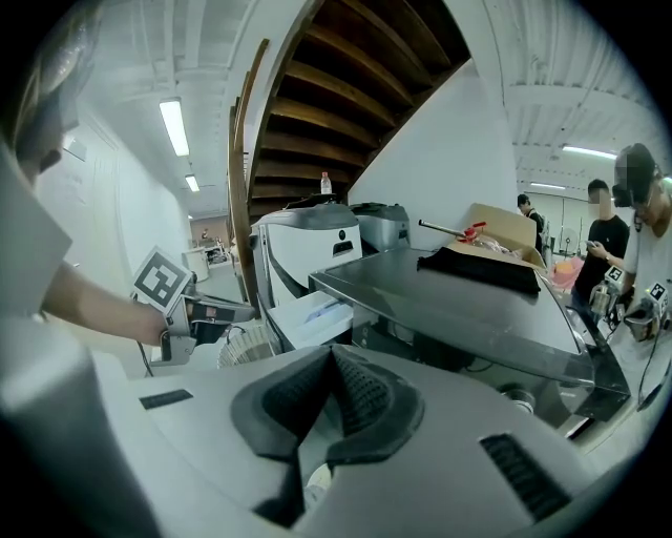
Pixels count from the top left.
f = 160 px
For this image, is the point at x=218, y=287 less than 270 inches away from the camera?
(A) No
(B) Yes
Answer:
(B)
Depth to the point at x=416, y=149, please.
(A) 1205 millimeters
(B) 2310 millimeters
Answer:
(A)
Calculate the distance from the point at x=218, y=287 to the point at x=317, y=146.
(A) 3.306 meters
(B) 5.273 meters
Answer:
(A)
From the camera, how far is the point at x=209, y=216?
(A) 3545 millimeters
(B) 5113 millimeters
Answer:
(B)
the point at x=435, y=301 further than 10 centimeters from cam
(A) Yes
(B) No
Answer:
(A)
